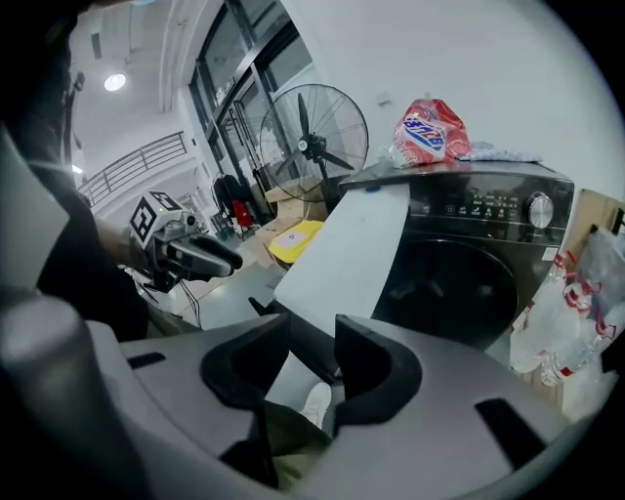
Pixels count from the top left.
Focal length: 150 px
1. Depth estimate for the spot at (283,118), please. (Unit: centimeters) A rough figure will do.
I'd estimate 146 centimeters.
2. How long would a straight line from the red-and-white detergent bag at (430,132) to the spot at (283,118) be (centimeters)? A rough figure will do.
Close to 185 centimeters.
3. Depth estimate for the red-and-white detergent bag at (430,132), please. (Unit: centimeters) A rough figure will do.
Its depth is about 27 centimeters.
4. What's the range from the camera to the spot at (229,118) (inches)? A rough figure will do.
77 inches, roughly.
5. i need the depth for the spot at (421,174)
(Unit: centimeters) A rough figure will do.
25 centimeters or so.
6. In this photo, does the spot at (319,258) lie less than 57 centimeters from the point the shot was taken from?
Yes.
